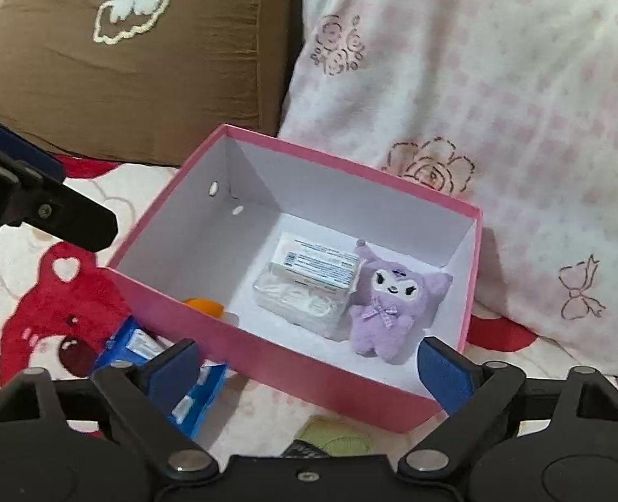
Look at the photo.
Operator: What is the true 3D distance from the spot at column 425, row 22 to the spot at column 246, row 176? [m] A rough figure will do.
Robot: 0.23 meters
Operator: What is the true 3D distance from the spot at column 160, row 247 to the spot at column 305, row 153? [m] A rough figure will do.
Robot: 0.15 meters
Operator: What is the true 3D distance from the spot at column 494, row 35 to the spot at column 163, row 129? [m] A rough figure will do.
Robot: 0.36 meters
